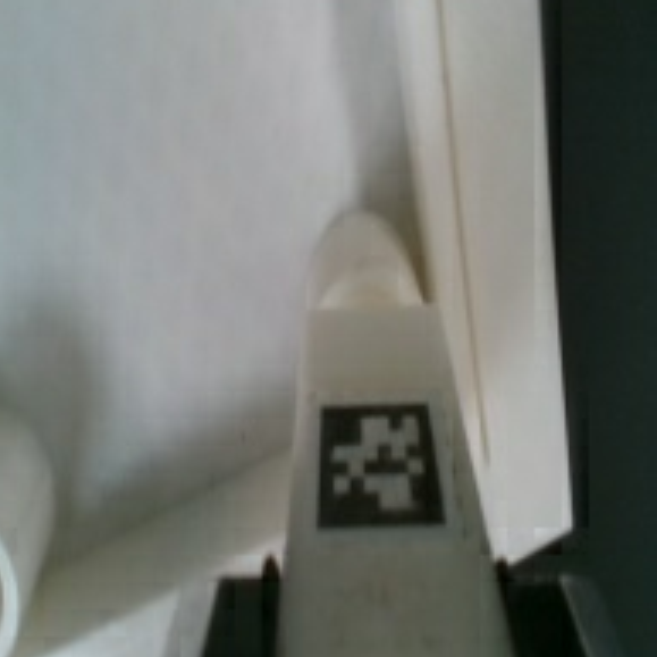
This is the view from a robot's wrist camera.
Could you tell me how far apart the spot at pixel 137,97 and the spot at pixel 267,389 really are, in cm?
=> I'd say 5.9 centimeters.
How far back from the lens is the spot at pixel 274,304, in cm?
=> About 16.1 centimeters from the camera.
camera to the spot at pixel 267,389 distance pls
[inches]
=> Close to 6.6 inches.
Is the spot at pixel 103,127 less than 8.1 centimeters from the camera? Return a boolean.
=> false
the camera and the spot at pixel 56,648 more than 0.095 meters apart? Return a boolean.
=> true
